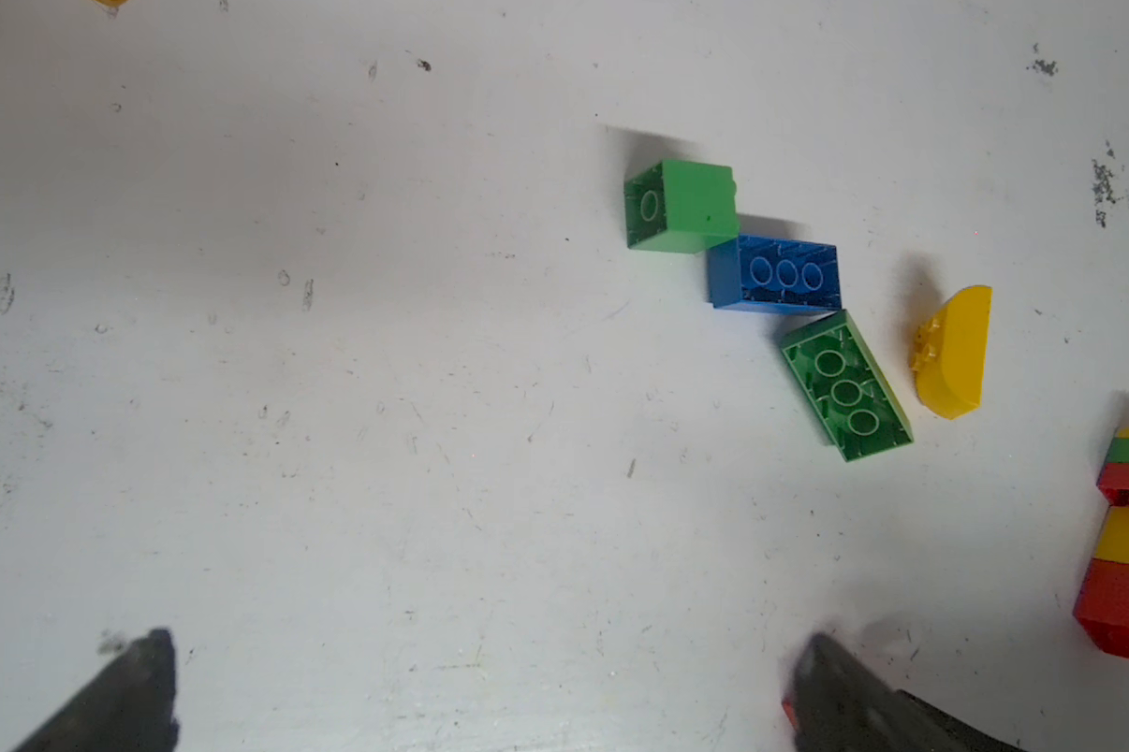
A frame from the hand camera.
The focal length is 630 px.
Measure the straight-line distance from the blue brick @ x=768, y=276 to the long green brick @ x=830, y=361.
=> Estimated: 0.054m.
I'd like to know the width of the blue brick @ x=768, y=276.
=> Looks like 0.034m.
Give me a length estimate for the long green brick @ x=830, y=361.
=> Probably 0.069m.
Depth to the blue brick @ x=768, y=276, please.
=> Depth: 0.302m.
